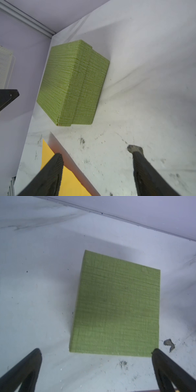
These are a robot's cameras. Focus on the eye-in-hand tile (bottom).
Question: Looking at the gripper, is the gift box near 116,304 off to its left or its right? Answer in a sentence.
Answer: To grasp the gift box near 116,304, the jaws have to slide right.

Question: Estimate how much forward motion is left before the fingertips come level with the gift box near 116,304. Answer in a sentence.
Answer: The remaining forward travel before the fingers are even with the gift box near 116,304 is 69 mm.

